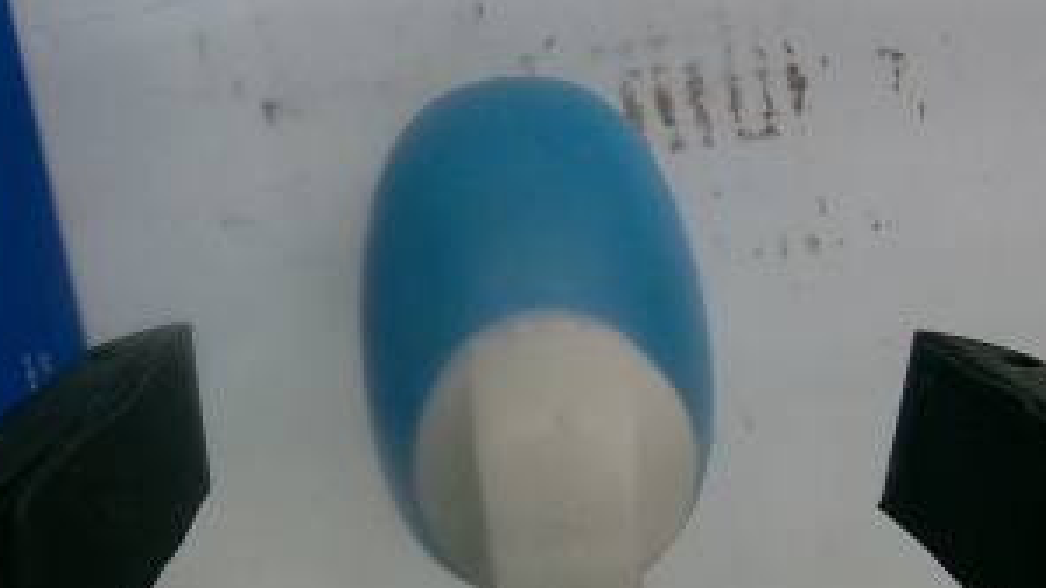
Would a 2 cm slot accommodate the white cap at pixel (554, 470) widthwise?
no
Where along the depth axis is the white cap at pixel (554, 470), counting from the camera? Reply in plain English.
From the lens, the white cap at pixel (554, 470) is about 0.079 m away.
